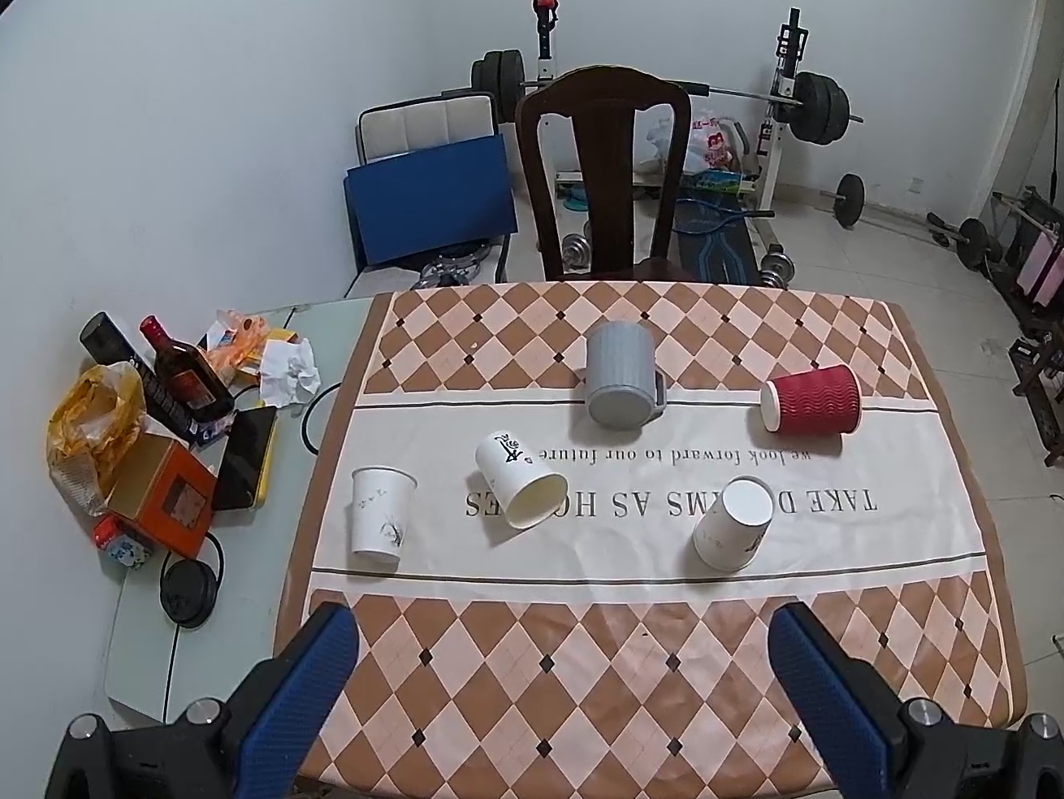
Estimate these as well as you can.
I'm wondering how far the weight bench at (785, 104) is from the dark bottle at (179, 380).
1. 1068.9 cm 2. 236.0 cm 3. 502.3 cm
2. 236.0 cm
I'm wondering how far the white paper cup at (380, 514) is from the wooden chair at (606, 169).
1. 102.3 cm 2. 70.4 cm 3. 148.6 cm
1. 102.3 cm
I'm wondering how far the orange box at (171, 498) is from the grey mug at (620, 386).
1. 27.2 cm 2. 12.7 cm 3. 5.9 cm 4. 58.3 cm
4. 58.3 cm
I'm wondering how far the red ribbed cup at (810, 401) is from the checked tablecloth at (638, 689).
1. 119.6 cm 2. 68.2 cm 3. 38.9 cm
3. 38.9 cm
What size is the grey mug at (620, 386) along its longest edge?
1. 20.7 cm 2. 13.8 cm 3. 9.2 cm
2. 13.8 cm
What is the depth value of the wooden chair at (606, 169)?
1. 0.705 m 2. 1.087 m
2. 1.087 m
